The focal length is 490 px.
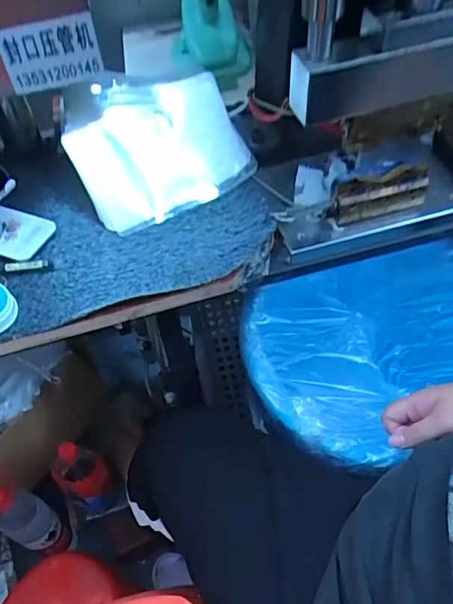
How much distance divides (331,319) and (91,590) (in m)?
0.635

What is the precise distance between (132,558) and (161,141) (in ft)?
2.658

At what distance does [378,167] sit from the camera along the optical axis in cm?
56.6

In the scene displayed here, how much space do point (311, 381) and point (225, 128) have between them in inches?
13.42

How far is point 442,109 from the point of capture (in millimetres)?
494

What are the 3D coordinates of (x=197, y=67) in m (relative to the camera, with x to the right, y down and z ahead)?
(-0.048, -0.347, 0.848)

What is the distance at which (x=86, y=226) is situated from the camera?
611 mm

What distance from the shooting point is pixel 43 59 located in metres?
0.612

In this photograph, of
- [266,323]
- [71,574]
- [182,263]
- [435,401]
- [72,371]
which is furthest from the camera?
[72,371]

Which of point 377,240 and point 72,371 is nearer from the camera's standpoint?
point 377,240

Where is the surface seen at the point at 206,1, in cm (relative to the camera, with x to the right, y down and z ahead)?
(-3.6, -46.5, 90.5)

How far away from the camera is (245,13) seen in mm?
949

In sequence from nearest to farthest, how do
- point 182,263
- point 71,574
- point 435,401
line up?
1. point 435,401
2. point 182,263
3. point 71,574

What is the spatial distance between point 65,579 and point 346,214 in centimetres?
76.8

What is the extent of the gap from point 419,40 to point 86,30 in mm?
354

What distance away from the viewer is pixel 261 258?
1.818 feet

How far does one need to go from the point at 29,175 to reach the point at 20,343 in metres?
0.288

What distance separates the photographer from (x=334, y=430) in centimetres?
56.7

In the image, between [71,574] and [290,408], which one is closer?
[290,408]

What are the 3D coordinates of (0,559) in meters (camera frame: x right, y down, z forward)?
(-0.484, 0.549, 0.942)

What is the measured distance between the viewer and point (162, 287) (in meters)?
0.529

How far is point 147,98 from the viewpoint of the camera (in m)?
0.718
